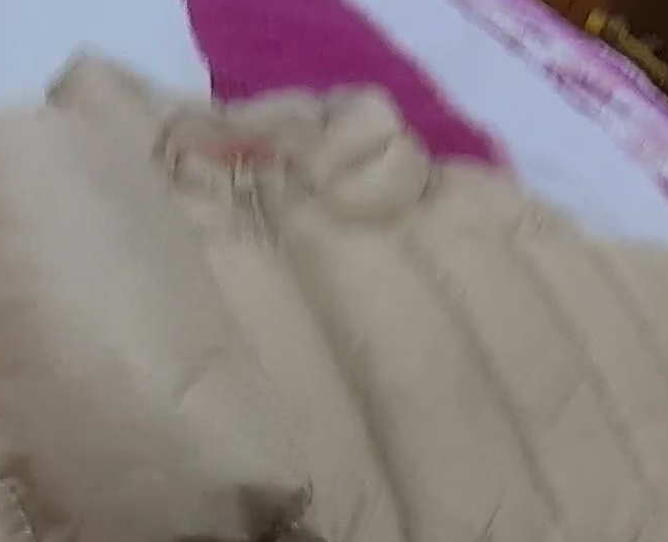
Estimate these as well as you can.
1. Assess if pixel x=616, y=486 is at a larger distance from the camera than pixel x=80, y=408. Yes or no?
Yes
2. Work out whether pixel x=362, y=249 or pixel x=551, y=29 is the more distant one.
Pixel x=551, y=29
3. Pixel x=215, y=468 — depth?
8.8 centimetres
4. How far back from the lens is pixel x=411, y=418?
16.7 centimetres
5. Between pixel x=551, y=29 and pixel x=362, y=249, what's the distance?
98.7 centimetres
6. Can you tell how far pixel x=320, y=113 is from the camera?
30.4 centimetres
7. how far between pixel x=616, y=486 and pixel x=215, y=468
13.9 centimetres
